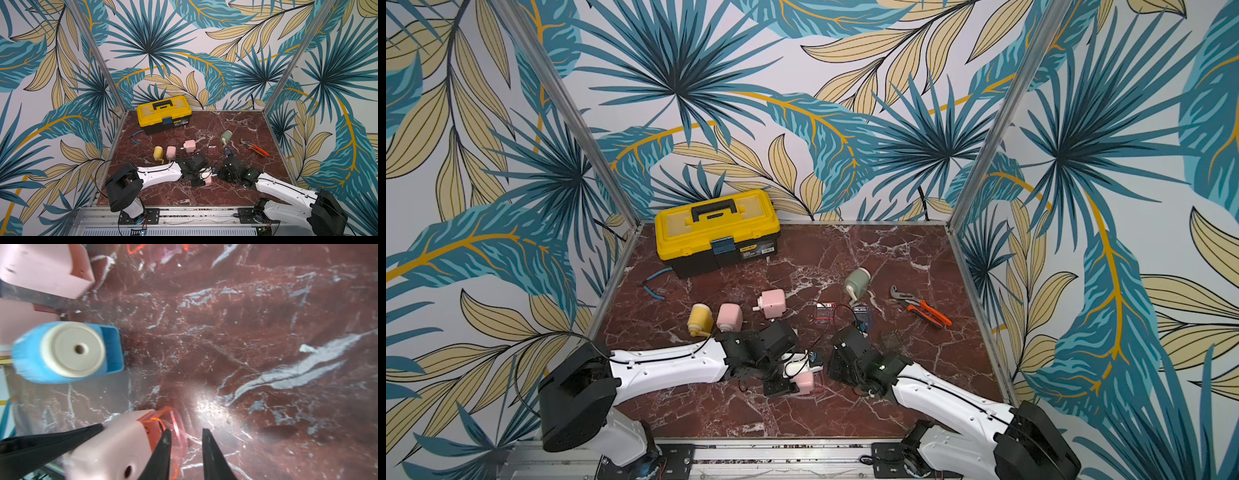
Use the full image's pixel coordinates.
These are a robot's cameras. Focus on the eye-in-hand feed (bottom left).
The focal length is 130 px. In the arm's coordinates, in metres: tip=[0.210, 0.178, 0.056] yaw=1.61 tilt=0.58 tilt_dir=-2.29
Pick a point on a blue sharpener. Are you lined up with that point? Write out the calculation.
Blue sharpener: at (65, 352)
Going straight down, the gripper lands at: (206, 408)
Gap right in the image: about -0.105 m
Gap up in the image: about 0.054 m
Image right, in the arm's axes = (cos(yaw), sin(yaw)) = (cos(1.61), sin(1.61)) = (-0.039, 0.999)
Image up, in the arm's axes = (-sin(yaw), cos(yaw)) = (-0.999, -0.039)
Move = gap right * image right + gap up * image up = -0.105 * (-0.039, 0.999) + 0.054 * (-0.999, -0.039) = (-0.050, -0.107) m
New position = tip + move = (0.210, 0.178) + (-0.050, -0.107) = (0.160, 0.071) m
Distance to move = sqrt((-0.050)^2 + (-0.107)^2) = 0.118 m
Lined up (within 0.02 m)? 0.118 >= 0.02, so no
